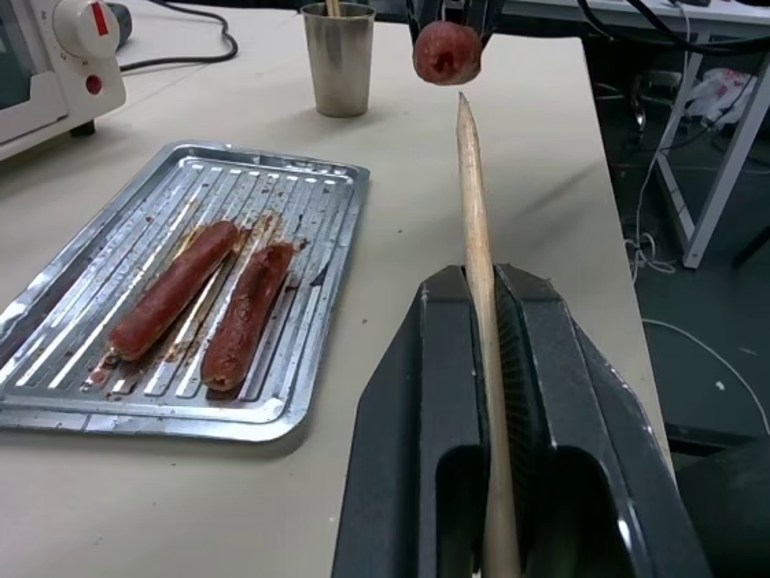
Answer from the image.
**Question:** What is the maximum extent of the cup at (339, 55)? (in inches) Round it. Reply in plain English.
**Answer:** The longest visible dimension of the cup at (339, 55) is 3 inches.

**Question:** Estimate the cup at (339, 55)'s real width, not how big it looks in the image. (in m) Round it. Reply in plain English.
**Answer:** Width-wise, the cup at (339, 55) comes in at 0.05 meters.

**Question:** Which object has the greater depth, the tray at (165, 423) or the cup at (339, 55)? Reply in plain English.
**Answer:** Between the tray at (165, 423) and the cup at (339, 55), the more distant from the lens is the cup.

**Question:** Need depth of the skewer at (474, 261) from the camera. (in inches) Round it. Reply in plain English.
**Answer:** The skewer at (474, 261) has a depth from the camera of 4 inches.

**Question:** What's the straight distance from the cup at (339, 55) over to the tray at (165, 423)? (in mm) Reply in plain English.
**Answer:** The tray at (165, 423) lies at a distance from the cup at (339, 55) of about 337 millimeters.

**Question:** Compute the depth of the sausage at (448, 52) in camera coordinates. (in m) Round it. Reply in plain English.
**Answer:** From the lens, the sausage at (448, 52) is about 0.22 meters away.

